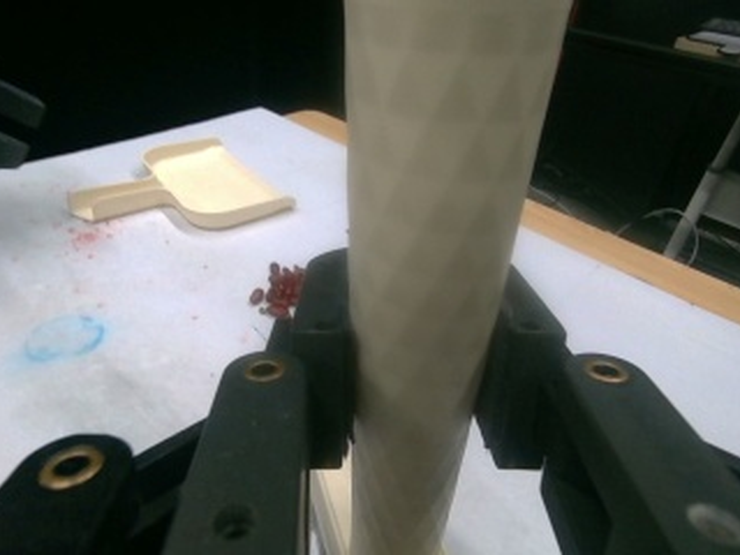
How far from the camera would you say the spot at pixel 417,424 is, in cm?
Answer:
Depth: 8.3 cm.
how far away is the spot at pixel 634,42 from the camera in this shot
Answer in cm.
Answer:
Roughly 101.7 cm from the viewpoint.
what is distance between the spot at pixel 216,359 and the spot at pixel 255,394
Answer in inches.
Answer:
Somewhere around 11.3 in.
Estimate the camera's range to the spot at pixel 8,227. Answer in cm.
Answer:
Somewhere near 43.5 cm.
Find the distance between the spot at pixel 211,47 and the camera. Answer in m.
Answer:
1.274 m from the camera.
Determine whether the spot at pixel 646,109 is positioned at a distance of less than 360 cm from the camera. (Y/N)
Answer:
Y
